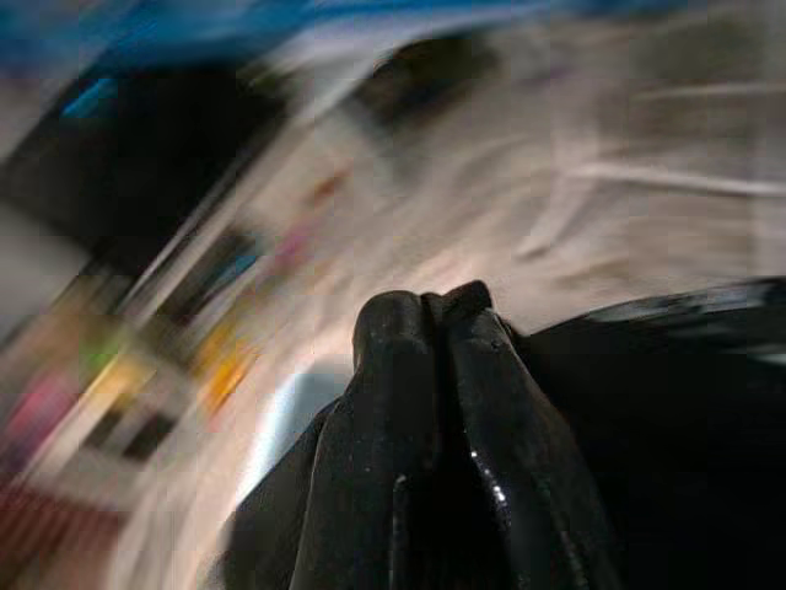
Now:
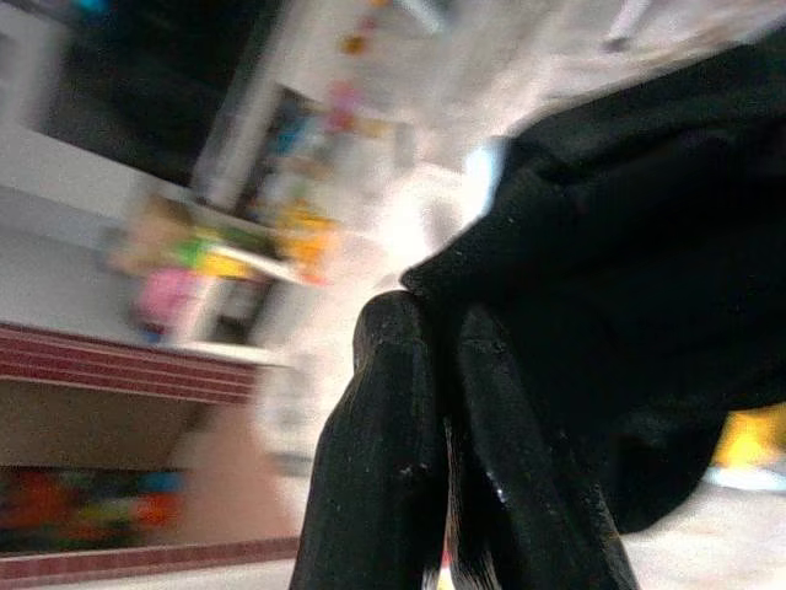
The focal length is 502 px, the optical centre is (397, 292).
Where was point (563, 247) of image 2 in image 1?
moved
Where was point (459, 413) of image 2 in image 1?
on the gripper
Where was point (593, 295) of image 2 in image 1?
moved
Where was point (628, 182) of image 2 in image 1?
moved
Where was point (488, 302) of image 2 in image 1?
on the gripper
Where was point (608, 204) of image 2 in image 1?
moved
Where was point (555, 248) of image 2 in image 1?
moved
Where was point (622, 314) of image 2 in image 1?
moved
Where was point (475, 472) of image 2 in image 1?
on the gripper
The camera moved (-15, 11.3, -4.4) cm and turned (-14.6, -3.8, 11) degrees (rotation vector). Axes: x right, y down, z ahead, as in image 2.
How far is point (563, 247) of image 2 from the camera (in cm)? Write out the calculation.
Match in image 1: it moved, so can't triangulate
Estimated depth ≈ 10.4 cm
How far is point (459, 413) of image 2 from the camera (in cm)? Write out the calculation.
Match in image 1: it moves with the camera, so can't triangulate
Estimated depth ≈ 6.8 cm
